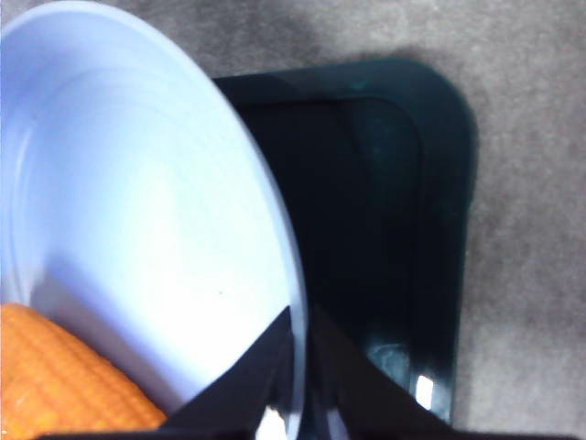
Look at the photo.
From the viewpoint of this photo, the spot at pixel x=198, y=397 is 7.4cm away.
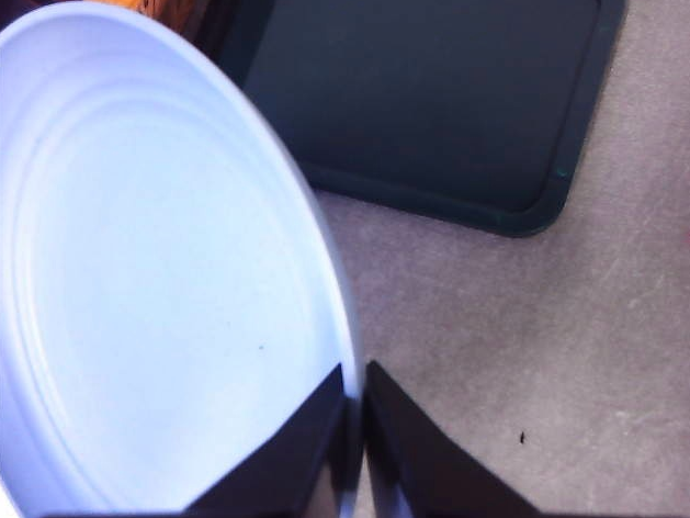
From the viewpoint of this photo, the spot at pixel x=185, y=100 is 13.3cm away.
